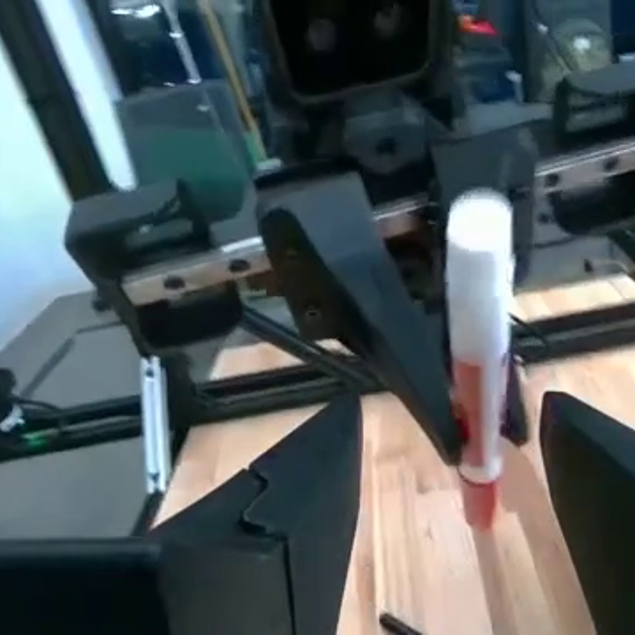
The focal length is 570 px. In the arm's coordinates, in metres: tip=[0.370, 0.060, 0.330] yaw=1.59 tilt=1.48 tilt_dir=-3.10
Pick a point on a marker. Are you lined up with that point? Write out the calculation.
Marker: pixel (477, 336)
Spot straight below the gripper: (457, 414)
Gap right in the picture ≈ 0.006 m
Gap up in the picture ≈ -0.008 m (measured in the arm's xy plane; from this camera angle, the point appears above the landing spot)
Picture right, in the arm's axes = (cos(yaw), sin(yaw)) = (cos(1.59), sin(1.59)) = (-0.019, 1.000)
Picture up, in the arm's axes = (-sin(yaw), cos(yaw)) = (-1.000, -0.019)
Move = gap right × picture right + gap up × picture up = 0.006 × (-0.019, 1.000) + (-0.008) × (-1.000, -0.019) = (0.008, 0.006) m
New position = tip + move = (0.370, 0.060) + (0.008, 0.006) = (0.378, 0.066) m
Distance to move = √(0.008² + 0.006²) = 0.010 m
Lined up (within 0.02 m)? 0.010 < 0.02, so yes
